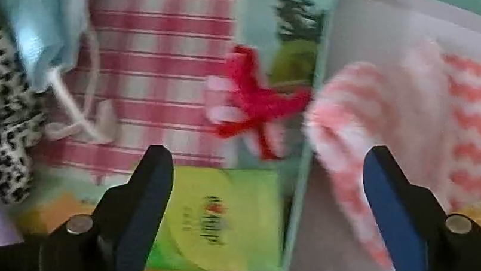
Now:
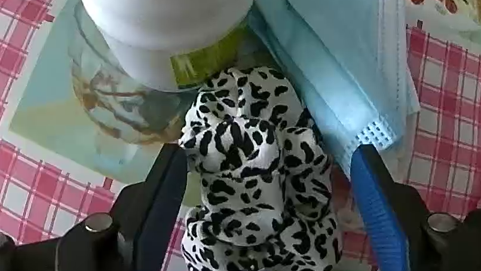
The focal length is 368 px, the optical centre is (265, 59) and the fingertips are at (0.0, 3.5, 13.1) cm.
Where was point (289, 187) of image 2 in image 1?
out of view
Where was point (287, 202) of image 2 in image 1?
out of view
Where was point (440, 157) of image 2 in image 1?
[160, 72]
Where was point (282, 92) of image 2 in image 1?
out of view
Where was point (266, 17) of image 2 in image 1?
out of view
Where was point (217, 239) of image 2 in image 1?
out of view
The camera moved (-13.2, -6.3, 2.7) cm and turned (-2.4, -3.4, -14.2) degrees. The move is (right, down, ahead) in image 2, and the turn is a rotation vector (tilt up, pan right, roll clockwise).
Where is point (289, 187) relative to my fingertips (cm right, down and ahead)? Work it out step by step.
Same point in image 1: out of view, so can't triangulate
Estimated depth ≈ 12.6 cm
Right of the camera ≈ 0.9 cm
Down from the camera ≈ 4.6 cm
Offset = (right, down, depth) - fingertips = (0.9, 4.6, 12.6) - (0.0, 3.5, 13.1) = (0.9, 1.1, -0.5) cm
Between the fingers? yes
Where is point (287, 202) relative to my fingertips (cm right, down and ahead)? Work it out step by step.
Same point in image 1: out of view, so can't triangulate
Estimated depth ≈ 12.1 cm
Right of the camera ≈ 0.7 cm
Down from the camera ≈ 5.0 cm
Offset = (right, down, depth) - fingertips = (0.7, 5.0, 12.1) - (0.0, 3.5, 13.1) = (0.7, 1.5, -1.0) cm
Between the fingers? maybe
